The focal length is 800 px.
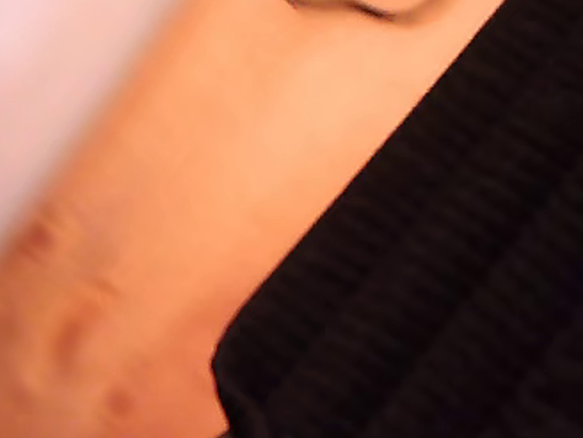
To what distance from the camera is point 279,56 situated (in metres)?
0.399

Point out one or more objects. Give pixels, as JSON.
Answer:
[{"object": "ribbed black shorts", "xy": [532, 296]}]

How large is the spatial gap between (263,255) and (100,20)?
16.8 centimetres

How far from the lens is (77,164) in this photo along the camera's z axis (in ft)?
1.468

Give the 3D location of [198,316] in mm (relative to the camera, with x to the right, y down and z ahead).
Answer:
(-43, 45, 366)

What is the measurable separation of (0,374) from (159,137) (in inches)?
6.04

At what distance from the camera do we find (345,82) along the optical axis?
373mm

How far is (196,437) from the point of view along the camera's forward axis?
0.340m

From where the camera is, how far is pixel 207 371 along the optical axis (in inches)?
13.78

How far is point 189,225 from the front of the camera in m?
0.390

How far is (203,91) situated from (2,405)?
19.6 cm

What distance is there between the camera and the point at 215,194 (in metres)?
0.388

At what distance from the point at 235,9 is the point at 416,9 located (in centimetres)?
10.4

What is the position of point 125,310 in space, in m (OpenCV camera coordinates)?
(-0.082, 0.045, 0.390)

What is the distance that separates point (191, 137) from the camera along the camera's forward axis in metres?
0.410
